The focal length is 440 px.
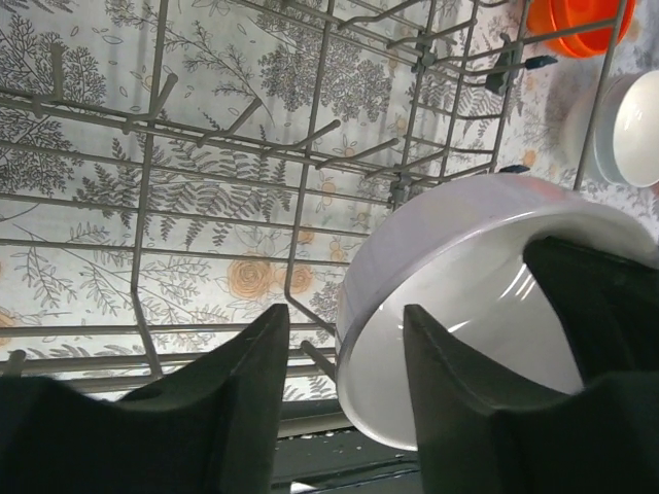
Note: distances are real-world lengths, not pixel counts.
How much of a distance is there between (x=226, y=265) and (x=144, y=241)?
0.204 ft

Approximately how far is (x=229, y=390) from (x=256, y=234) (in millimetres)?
292

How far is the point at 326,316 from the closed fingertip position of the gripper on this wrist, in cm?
26.3

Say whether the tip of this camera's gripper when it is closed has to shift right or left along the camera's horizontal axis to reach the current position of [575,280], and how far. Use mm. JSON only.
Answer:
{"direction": "right", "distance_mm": 81}

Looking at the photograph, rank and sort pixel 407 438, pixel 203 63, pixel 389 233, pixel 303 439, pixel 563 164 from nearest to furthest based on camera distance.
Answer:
pixel 389 233 < pixel 407 438 < pixel 203 63 < pixel 303 439 < pixel 563 164

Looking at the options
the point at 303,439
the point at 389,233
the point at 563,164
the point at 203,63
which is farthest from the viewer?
the point at 563,164

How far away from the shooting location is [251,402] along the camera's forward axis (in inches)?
3.47

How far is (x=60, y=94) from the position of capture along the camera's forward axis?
28.8cm

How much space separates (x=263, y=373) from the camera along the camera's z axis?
9.9 centimetres

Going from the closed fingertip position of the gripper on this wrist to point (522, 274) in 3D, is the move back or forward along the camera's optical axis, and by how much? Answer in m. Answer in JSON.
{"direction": "forward", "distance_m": 0.038}

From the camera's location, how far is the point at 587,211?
0.391ft

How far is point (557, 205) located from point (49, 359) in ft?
1.096

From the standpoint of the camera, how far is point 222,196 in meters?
0.346

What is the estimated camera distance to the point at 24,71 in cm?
27.9

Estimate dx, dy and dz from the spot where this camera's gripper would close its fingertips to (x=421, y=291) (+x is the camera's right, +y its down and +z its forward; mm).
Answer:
(31, -2, 30)

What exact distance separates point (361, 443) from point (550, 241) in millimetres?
360

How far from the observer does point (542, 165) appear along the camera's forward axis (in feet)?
1.650

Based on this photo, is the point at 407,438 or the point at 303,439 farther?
the point at 303,439

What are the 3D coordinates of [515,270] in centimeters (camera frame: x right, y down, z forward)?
(8.0, 1.0, 18.5)

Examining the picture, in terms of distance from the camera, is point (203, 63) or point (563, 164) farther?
point (563, 164)

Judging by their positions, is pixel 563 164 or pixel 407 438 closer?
pixel 407 438

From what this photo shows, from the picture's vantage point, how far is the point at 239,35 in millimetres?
330

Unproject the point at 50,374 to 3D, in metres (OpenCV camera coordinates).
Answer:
(-0.194, 0.089, 0.316)

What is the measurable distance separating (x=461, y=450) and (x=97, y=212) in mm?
306

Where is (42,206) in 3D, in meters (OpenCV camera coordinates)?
(-0.185, -0.026, 0.295)

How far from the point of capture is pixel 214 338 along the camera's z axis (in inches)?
14.31

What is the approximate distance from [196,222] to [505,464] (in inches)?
12.42
